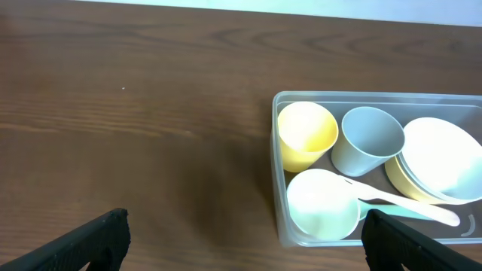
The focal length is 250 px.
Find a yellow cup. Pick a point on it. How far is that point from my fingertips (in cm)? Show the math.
Where the fingertips would meet: pixel (240, 222), depth ≈ 9.5 cm
Yellow cup: pixel (306, 121), depth ≈ 34.0 cm
Ahead = object depth - fingertip depth = 34.0 - 9.5 = 24.5 cm
Right of the fingertips ≈ 8.9 cm
Down from the fingertips ≈ -5.4 cm
Straight-line distance = √(ahead² + right² + down²) = √(24.5² + 8.9² + (-5.4)²) = 26.6 cm
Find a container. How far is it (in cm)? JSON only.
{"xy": [457, 108], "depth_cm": 34.2}
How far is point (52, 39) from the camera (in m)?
0.48
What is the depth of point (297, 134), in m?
0.37
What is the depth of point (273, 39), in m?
0.52
